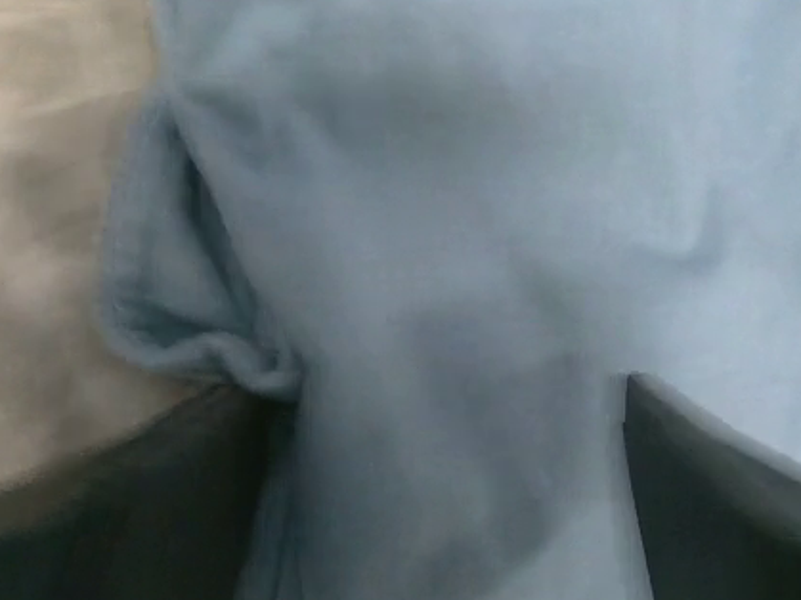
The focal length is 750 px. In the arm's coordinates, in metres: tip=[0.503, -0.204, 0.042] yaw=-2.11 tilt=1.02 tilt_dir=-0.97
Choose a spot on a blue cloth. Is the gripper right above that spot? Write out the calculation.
Blue cloth: pixel (471, 163)
Spot straight below the gripper: (428, 382)
Offset right in the image: about 0.011 m
Offset up in the image: about 0.047 m
Image right, in the arm's axes = (cos(yaw), sin(yaw)) = (cos(-2.11), sin(-2.11)) = (-0.513, -0.858)
Image up, in the arm's axes = (-sin(yaw), cos(yaw)) = (0.858, -0.513)
Move = offset right * image right + offset up * image up = 0.011 * (-0.513, -0.858) + 0.047 * (0.858, -0.513) = (0.035, -0.034) m
Target = tip + move = (0.503, -0.204) + (0.035, -0.034) = (0.538, -0.238) m
Distance to move = sqrt(0.035^2 + (-0.034)^2) = 0.049 m
Lined up (within 0.02 m)? 0.049 >= 0.02, so no
